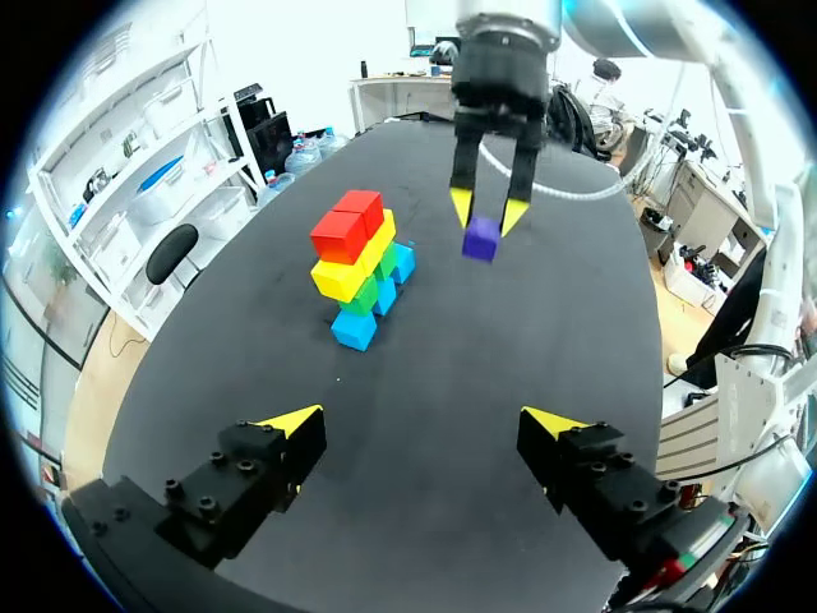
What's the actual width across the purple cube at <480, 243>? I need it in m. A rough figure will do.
0.03 m

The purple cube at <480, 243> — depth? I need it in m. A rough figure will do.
0.23 m

